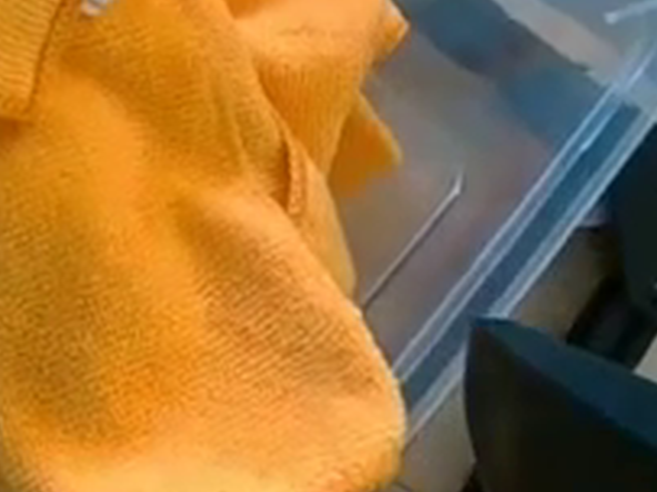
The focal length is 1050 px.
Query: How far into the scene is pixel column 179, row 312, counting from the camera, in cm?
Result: Approx. 24.8 cm.
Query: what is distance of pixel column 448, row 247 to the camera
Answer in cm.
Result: Approx. 41.7 cm.
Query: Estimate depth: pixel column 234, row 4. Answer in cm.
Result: Approx. 30.5 cm.
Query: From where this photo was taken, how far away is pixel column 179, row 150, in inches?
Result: Approx. 10.0 in.
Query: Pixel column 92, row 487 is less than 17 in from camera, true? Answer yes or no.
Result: Yes.
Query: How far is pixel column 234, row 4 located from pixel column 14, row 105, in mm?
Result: Approx. 100 mm.
